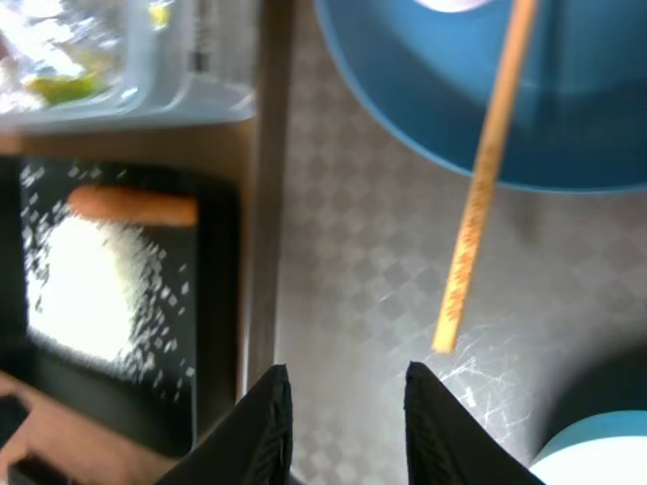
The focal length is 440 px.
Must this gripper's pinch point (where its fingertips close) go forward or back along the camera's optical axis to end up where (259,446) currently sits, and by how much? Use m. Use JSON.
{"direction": "back", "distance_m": 0.028}

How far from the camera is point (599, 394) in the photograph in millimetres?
185

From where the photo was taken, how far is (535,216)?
0.626ft

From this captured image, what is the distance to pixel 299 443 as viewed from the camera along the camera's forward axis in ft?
0.889

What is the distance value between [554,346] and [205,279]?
0.182m

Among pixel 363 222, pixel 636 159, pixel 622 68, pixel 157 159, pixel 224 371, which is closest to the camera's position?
pixel 636 159

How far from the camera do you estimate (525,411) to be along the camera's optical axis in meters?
0.202

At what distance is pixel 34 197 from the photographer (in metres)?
0.390

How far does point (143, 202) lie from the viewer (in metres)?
0.293

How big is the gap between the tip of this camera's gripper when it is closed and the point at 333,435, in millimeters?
181

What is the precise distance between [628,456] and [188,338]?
0.851 feet

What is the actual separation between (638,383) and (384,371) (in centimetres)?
11.5

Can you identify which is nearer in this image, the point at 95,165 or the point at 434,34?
the point at 434,34

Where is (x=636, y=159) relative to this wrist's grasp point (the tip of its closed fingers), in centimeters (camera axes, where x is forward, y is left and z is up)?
(4.8, -10.3, 6.2)

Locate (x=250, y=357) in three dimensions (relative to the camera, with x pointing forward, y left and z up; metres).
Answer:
(0.268, 0.044, -0.070)

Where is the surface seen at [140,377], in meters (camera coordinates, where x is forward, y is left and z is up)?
(0.343, 0.141, -0.105)

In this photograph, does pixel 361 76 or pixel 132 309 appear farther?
pixel 132 309

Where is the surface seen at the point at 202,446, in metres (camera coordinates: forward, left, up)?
(0.062, 0.017, -0.029)

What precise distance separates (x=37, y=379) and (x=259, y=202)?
10.82 inches

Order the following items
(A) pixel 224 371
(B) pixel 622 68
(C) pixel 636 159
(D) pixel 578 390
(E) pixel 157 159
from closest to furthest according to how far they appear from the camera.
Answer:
(C) pixel 636 159
(B) pixel 622 68
(D) pixel 578 390
(A) pixel 224 371
(E) pixel 157 159

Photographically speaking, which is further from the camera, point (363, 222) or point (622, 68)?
point (363, 222)

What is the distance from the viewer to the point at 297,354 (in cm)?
26.5

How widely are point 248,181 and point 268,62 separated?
0.066 metres

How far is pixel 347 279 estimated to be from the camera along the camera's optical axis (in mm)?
242

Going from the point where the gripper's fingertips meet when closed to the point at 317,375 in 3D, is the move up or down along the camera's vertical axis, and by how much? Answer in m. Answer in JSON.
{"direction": "down", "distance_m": 0.044}

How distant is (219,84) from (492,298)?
169 mm

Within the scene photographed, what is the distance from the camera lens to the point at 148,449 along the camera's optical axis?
0.939ft
